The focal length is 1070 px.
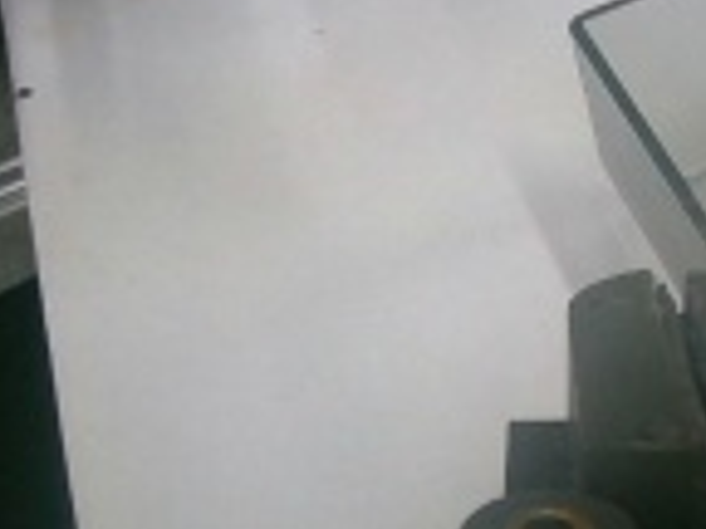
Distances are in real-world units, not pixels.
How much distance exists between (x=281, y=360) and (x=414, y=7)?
0.311 ft

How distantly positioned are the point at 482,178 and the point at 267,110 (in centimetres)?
5.7

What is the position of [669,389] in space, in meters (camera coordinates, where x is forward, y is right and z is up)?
(0.085, 0.026, -0.010)

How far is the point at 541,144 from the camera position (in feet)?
0.703

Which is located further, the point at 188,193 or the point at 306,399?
the point at 188,193

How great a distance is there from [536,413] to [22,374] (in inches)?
8.13

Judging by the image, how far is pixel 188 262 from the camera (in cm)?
22.6

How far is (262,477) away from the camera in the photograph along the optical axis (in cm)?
18.8

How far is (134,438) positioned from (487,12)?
0.391 ft

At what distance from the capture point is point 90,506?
19.7cm

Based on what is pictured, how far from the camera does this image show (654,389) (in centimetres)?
8.5

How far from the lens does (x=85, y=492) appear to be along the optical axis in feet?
0.652

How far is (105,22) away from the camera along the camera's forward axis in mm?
284

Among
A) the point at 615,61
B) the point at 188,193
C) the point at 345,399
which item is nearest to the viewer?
the point at 615,61

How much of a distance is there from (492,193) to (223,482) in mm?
74

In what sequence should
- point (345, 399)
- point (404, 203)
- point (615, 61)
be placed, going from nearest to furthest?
point (615, 61)
point (345, 399)
point (404, 203)

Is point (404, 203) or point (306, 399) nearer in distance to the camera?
point (306, 399)

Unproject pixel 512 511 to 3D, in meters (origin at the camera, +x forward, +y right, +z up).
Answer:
(0.075, 0.011, -0.018)

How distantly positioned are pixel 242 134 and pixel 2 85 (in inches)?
46.10

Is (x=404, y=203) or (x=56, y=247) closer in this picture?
(x=404, y=203)

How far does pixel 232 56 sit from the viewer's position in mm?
261

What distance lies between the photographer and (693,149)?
19.4 cm

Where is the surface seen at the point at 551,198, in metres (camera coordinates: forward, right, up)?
(0.205, 0.039, 0.013)
